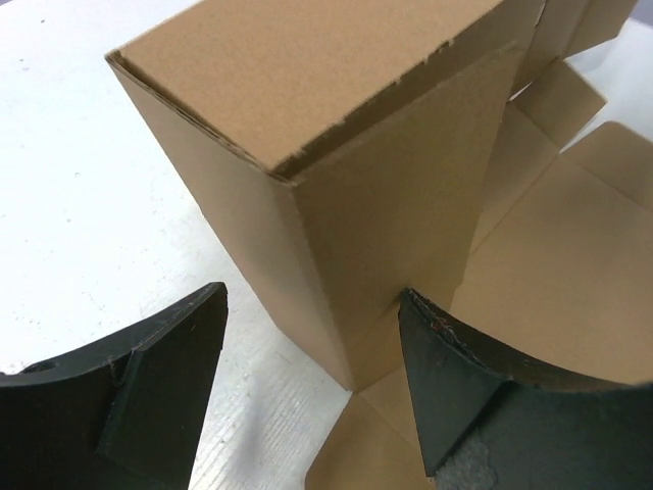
How far off is the point at (579,115) from whoever took this picture? [meters] 0.333 m
How far off is the point at (511,125) from whoever took this picture? [meters] 0.327 m
How far off is the point at (221,193) from whoever took this picture? [meters] 0.108 m
How far off is the point at (99,129) from whoever took this picture? [meters] 0.313 m
How far off is the point at (353,313) from whoever took this picture? [meters] 0.139 m
How far off is the point at (100,120) from whoever took this picture? [meters] 0.318 m
In three-dimensional space, how far apart are the point at (186,376) and the point at (99,129)? [meters] 0.280 m
